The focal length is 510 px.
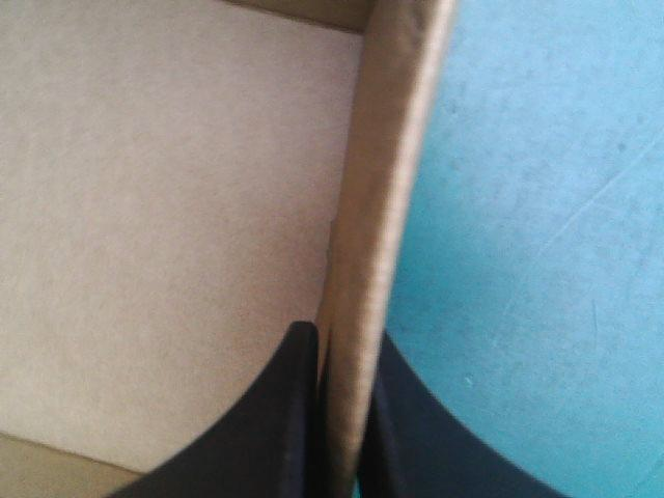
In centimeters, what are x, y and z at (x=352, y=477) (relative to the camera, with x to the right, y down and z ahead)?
(0.4, 4.4, 9.0)

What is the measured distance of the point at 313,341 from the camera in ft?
0.35

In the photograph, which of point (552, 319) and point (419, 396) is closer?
point (419, 396)

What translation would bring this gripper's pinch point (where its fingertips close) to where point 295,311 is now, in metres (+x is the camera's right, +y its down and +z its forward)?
(-0.014, -0.002, 0.057)

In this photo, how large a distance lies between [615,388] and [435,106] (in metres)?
0.11

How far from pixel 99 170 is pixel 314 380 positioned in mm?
122

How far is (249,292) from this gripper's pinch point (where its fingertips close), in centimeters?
6.5

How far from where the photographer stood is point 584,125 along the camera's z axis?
167mm

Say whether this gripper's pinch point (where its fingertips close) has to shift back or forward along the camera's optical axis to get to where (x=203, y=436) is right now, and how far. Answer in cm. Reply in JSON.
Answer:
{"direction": "back", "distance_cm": 4.8}

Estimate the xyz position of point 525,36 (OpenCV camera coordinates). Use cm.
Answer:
(6.3, -6.1, 16.7)

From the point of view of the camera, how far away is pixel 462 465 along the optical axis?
0.220 ft

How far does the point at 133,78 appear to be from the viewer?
174 millimetres

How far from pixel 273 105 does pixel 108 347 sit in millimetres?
106

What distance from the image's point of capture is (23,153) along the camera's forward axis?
0.598 ft

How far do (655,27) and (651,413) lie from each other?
12.6cm

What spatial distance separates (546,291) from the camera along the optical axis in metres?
0.17

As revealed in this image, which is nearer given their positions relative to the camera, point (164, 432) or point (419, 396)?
point (419, 396)

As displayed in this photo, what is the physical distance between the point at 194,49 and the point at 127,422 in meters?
0.14

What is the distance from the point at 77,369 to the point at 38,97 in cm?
9.9

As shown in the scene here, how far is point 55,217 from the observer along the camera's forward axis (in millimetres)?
184

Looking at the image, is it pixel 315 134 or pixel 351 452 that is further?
pixel 315 134

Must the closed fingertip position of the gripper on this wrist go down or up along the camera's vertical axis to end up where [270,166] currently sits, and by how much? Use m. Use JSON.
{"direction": "up", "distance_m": 0.052}

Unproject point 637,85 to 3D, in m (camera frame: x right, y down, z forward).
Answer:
(0.097, -0.044, 0.164)

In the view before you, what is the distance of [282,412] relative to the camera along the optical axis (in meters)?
0.08

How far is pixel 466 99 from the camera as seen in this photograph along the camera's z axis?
17.1cm
